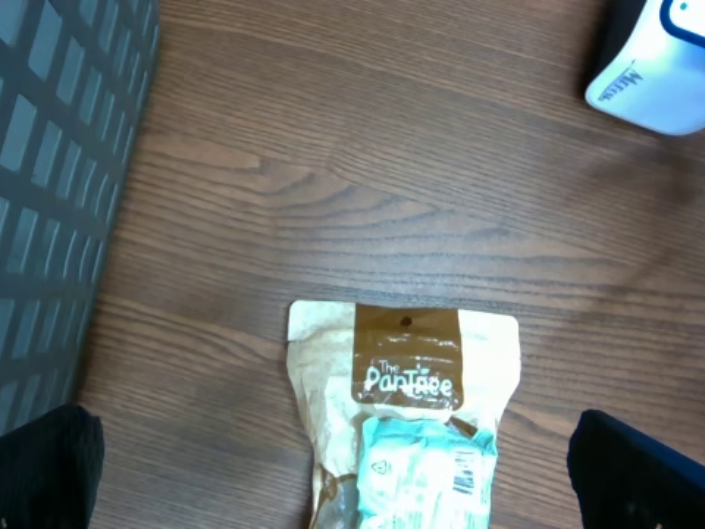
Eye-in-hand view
what depth is the spot at (257, 394) at
I need it in cm. Leave out the unit.
32.2
Tell me the distance from the camera to the spot at (395, 271). I need it in cm. Leave out the unit.
34.2
Give the depth of the spot at (132, 222) relative to the camera. I need it in cm. Leave out the unit.
32.5
How far would I have to move to get from the spot at (395, 271) to the spot at (257, 394) in a straight line, in cm? Leave out the unit.
12.8
Which sits in front relative to the camera, the spot at (326, 501) or the spot at (347, 147)?
spot at (326, 501)
Tell me how far into the scene the spot at (660, 78) sits, measured from the camera. I need it in cm. Leave out the unit.
32.3
